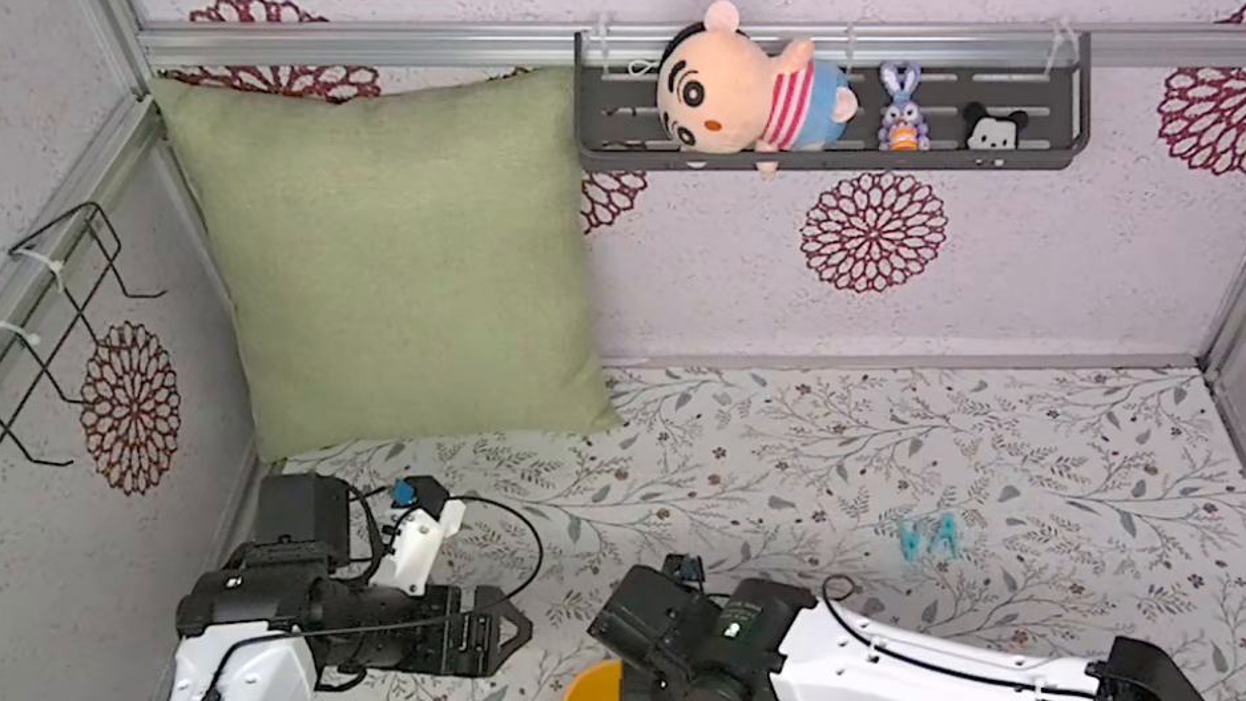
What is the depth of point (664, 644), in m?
0.653
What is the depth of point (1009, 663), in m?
0.533
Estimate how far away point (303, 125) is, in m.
0.935
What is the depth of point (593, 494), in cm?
111.5
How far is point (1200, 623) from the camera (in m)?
1.013
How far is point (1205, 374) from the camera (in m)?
1.259
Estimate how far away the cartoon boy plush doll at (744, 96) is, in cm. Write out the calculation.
Edge pixels: (662, 47), (827, 144)
Real span ~ 17.0 cm
Span in the image = sqrt((827 - 662)**2 + (144 - 47)**2) = 191 px
Focal length ~ 990 px
Depth = focal length * real span / span in the image = 990 * 17.0 / 191 = 88.1 cm
